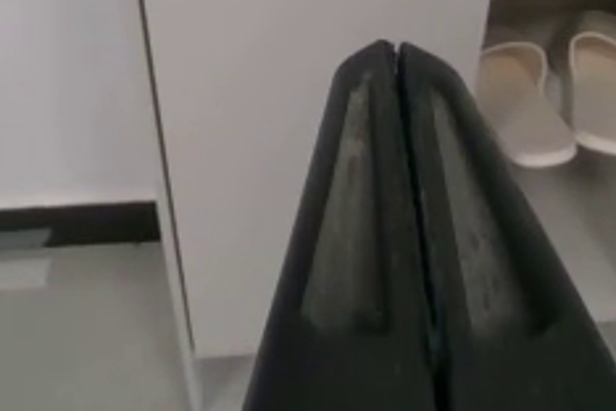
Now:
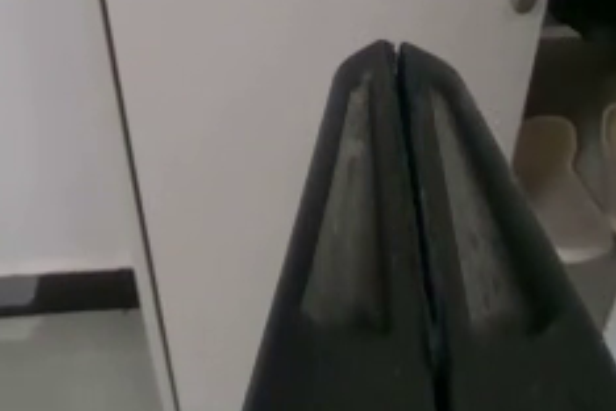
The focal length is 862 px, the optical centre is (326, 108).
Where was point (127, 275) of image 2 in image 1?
[149, 207]
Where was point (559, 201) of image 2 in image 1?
[528, 117]
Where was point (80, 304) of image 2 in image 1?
[102, 237]
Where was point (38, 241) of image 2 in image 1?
[57, 174]
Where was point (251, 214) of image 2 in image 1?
[252, 111]
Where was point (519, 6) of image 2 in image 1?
out of view
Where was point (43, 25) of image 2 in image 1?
out of view
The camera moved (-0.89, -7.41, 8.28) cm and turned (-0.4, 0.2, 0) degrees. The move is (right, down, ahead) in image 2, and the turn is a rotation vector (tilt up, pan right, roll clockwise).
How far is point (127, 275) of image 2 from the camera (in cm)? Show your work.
Match in image 1: (149, 207)
Lens distortion: small
Corrected for the turn = (149, 207) rotated by (0.4, -0.2, 0) degrees = (146, 201)
Shift in y = 201 − 275 = -74 px
Pixels from centre = 201 − 108 = 93 px
Depth = (focal length × move down − pixels from centre × move ahead) / shift = (862 × (-7.41) − 93 × 8.28) / (-74) = (-6387.42 − 770.04) / (-74) = -7157.46 / (-74) = 96.7 cm
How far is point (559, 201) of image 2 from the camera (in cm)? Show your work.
Match in image 1: (528, 117)
Lens distortion: small
Corrected for the turn = (528, 117) rotated by (0.4, -0.2, 0) degrees = (525, 111)
Shift in y = 111 − 201 = -90 px
Pixels from centre = 111 − 108 = 3 px
Depth = (focal length × move down − pixels from centre × move ahead) / shift = (862 × (-7.41) − 3 × 8.28) / (-90) = (-6387.42 − 24.84) / (-90) = -6412.26 / (-90) = 71.2 cm
